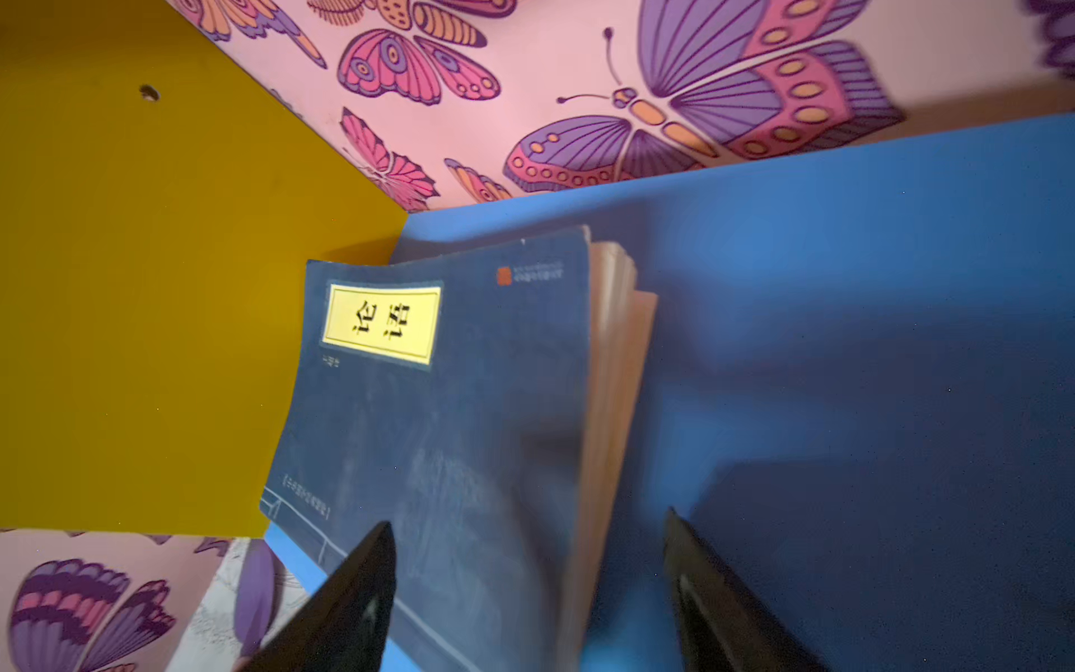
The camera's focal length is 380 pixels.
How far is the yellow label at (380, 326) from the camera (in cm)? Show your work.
True size ≈ 2.8 cm
Edges: (376, 353), (386, 289)
Size in pixels = √((386 − 376)² + (353 − 289)²) = 65 px
Distance from the camera = focal length × true size / size in pixels = 380 × 2.8 / 65 = 16.4 cm
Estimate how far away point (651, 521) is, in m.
0.109
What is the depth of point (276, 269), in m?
0.205
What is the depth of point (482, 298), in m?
0.135
